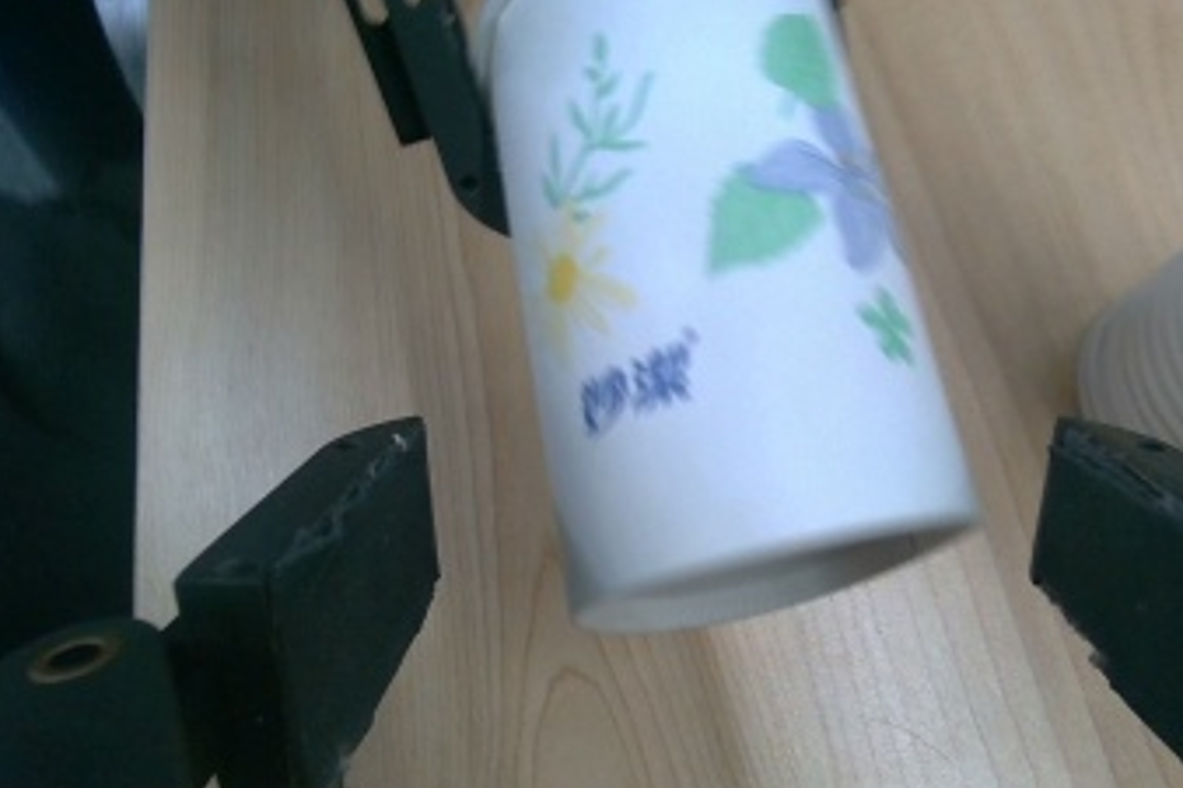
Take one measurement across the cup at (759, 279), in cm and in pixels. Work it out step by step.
True size ≈ 4.8 cm
Edge pixels: (525, 323), (900, 253)
Apparent size = √((900 − 525)² + (323 − 253)²) = 381 px
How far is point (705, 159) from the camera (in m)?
0.09
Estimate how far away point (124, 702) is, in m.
0.06
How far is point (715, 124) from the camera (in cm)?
8.9
